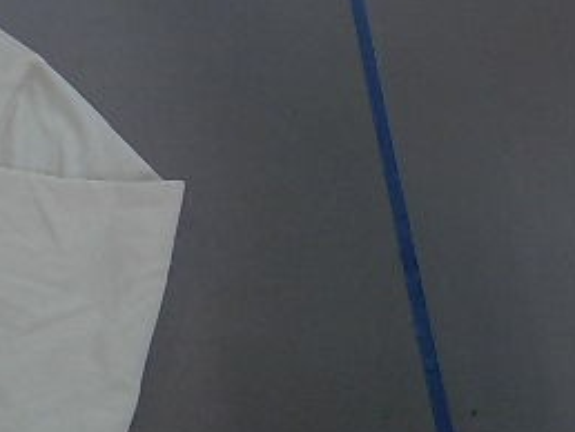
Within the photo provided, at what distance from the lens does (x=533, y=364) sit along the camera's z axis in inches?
21.19

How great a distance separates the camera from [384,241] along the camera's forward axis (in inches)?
20.01

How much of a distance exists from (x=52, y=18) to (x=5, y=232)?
0.112 meters

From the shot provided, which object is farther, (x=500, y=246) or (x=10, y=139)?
(x=500, y=246)

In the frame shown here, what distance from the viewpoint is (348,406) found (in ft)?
1.479

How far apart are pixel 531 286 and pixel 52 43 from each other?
11.11 inches

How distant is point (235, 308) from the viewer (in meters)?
0.434

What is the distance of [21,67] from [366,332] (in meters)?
0.192

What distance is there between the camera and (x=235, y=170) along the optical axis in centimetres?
46.8

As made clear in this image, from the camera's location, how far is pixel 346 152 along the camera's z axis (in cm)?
52.0

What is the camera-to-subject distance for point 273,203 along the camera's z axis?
0.474 metres

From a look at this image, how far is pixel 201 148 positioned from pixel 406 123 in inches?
5.50

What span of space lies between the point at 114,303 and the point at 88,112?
89 millimetres

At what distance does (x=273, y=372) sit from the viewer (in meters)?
0.432

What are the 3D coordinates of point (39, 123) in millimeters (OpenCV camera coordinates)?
(-100, -37, 409)

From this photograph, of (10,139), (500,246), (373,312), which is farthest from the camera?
(500,246)

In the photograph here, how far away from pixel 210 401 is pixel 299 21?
222mm

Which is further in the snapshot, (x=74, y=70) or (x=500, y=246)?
(x=500, y=246)

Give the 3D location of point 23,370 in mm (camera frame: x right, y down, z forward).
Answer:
(-91, 54, 351)

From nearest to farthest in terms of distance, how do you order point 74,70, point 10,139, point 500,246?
1. point 10,139
2. point 74,70
3. point 500,246

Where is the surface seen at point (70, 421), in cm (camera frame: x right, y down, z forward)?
(-7.5, 7.2, 35.3)

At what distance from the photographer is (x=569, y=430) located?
1.749 ft
